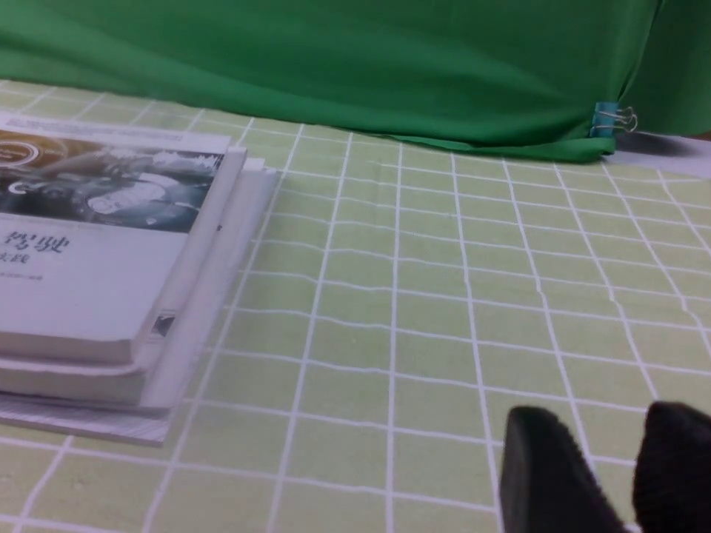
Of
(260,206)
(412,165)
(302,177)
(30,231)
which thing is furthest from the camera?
(412,165)

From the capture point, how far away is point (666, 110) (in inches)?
24.46

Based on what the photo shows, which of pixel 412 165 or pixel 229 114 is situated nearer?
pixel 412 165

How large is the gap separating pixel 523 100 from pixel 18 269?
1.444 feet

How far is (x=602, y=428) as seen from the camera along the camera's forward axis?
315 millimetres

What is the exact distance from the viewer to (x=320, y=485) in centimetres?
27.2

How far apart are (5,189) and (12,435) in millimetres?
188

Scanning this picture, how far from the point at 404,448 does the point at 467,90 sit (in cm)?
40.2

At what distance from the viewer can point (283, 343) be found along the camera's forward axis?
34.8 cm

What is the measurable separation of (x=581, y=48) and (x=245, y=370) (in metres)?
0.425

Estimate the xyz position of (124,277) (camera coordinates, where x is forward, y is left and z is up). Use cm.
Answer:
(35.1, 12.1, -0.6)

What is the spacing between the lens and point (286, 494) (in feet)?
0.877

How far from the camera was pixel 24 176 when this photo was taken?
0.426m

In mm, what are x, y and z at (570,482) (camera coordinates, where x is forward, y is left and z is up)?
(87, -28, -28)

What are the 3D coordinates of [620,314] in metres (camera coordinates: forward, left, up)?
(0.398, -0.157, -0.029)

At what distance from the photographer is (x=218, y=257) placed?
0.409 metres

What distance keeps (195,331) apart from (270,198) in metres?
0.165

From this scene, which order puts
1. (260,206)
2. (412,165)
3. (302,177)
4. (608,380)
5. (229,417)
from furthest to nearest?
(412,165) > (302,177) > (260,206) > (608,380) > (229,417)

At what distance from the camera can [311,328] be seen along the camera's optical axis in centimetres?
36.1

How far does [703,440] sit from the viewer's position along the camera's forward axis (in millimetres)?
93

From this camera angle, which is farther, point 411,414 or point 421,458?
point 411,414

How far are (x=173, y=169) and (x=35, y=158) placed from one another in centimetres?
8.9
